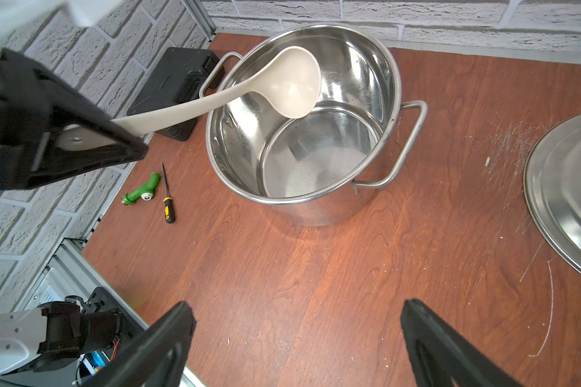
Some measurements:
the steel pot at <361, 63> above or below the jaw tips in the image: Above.
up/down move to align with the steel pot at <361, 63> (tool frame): 4.0 inches up.
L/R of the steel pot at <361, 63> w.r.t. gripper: Right.
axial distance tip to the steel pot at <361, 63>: 12.4 inches.
